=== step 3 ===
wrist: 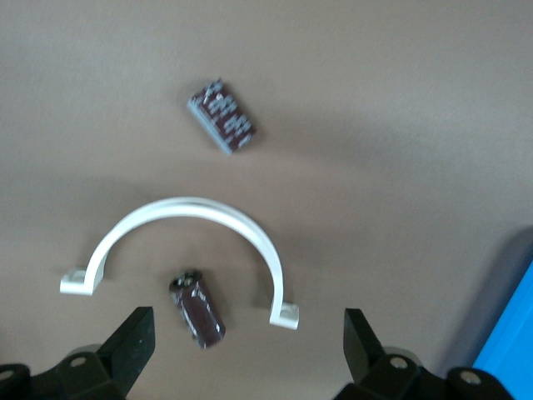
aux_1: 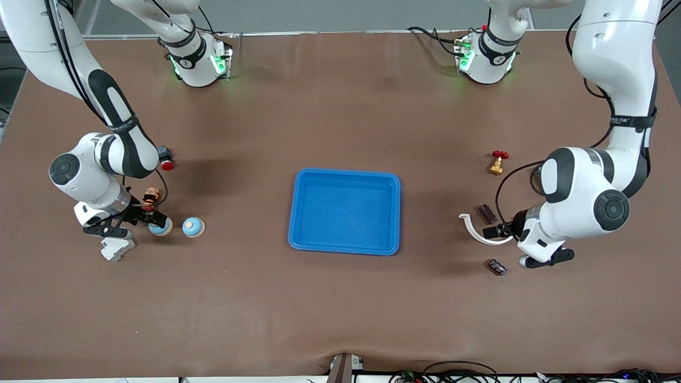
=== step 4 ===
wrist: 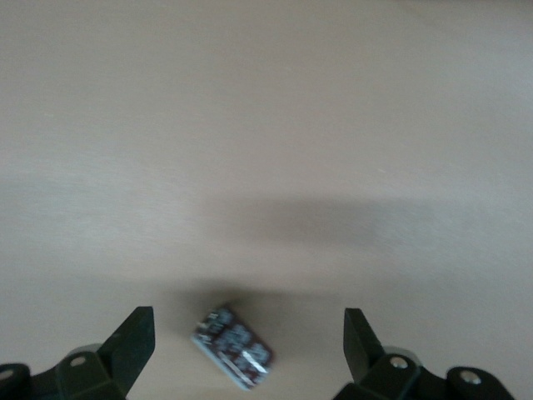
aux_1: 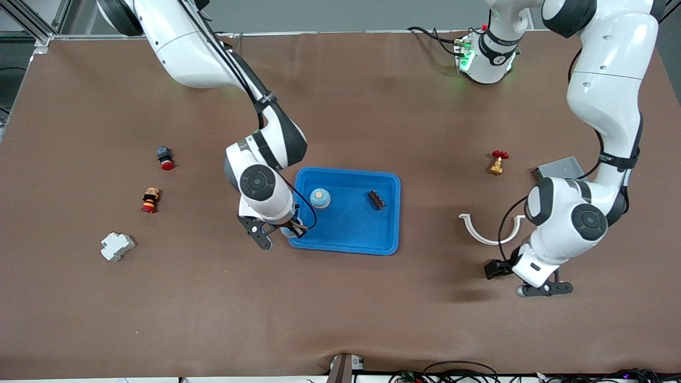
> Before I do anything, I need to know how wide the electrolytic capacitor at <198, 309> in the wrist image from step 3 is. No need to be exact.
About 3 cm across.
